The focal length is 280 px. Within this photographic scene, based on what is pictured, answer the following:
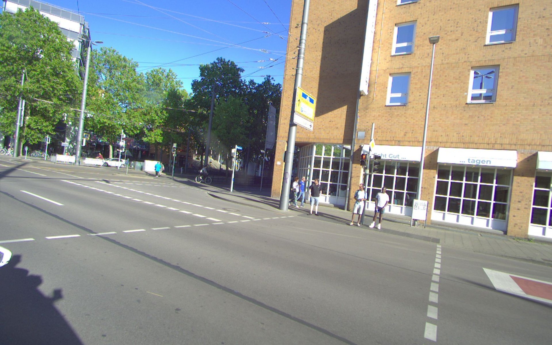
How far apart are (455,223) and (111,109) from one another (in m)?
50.1

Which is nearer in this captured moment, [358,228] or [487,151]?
[358,228]

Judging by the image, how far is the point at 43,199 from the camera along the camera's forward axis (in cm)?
882

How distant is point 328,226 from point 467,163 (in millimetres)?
7914

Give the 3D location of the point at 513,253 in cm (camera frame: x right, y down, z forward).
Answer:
(822, 244, 987)

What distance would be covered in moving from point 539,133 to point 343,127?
357 inches

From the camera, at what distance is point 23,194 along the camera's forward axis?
9221 millimetres

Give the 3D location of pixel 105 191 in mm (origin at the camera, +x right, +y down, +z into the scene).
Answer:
(-7982, 494, 13221)

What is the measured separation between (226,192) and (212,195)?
12.8 feet

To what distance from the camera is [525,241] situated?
12.7 m

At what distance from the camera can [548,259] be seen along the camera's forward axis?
30.8ft

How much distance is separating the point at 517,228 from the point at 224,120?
27.6m

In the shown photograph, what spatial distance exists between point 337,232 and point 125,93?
5085cm

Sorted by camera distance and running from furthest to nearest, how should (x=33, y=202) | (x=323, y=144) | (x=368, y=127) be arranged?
(x=323, y=144) → (x=368, y=127) → (x=33, y=202)

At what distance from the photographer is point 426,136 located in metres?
13.7

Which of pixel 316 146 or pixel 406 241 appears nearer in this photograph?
pixel 406 241

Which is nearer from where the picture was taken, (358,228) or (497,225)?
(358,228)

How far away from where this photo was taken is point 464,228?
45.8 ft

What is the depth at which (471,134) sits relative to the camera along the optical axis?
1398 centimetres

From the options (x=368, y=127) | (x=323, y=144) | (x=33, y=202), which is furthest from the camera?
(x=323, y=144)

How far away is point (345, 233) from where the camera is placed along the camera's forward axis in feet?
33.7

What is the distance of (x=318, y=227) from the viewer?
35.3ft

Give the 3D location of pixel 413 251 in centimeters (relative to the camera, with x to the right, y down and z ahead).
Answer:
(405, 204, 843)
